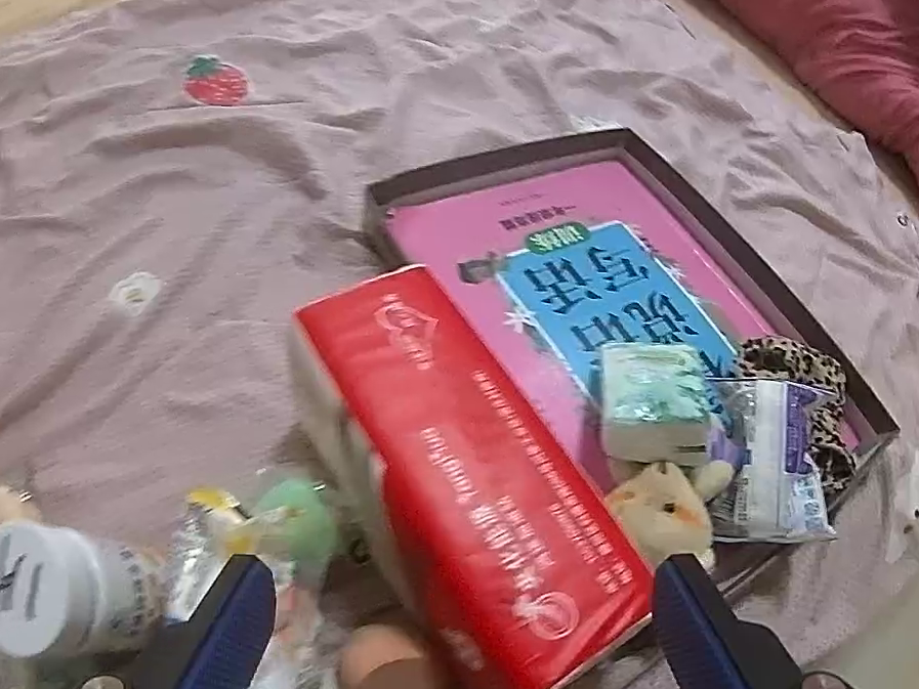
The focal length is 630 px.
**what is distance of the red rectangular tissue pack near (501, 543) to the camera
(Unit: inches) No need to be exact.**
Depth: 8 in.

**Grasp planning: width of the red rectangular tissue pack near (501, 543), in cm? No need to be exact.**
That'd be about 8 cm.

